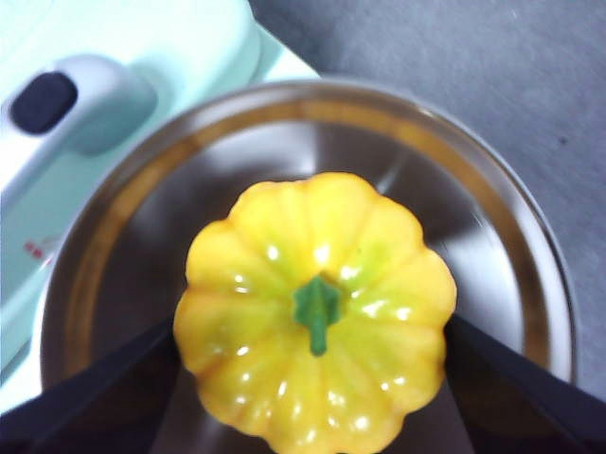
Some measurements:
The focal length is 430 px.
(1) Which direction, left or right, aligns the end effector with the steel pot at 530,247?
Solution: right
(2) need to line up on the pumpkin at 312,311, how much each way
Solution: Adjust 0.000 m left and 0.015 m up.
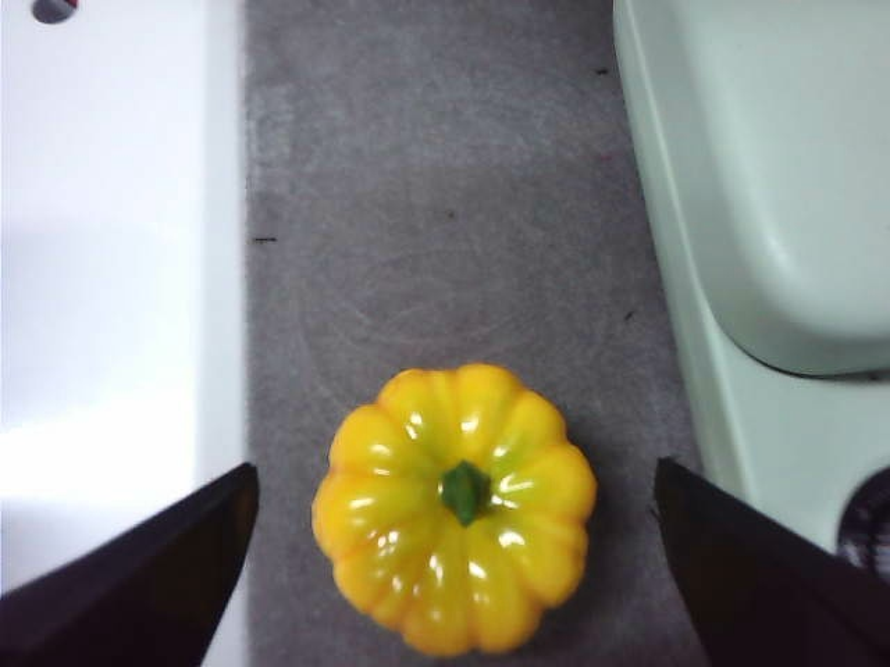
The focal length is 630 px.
(3) need to line up on the yellow-orange pumpkin at 455,507, how much each way
Solution: Adjust 0.001 m left and 0.029 m down.
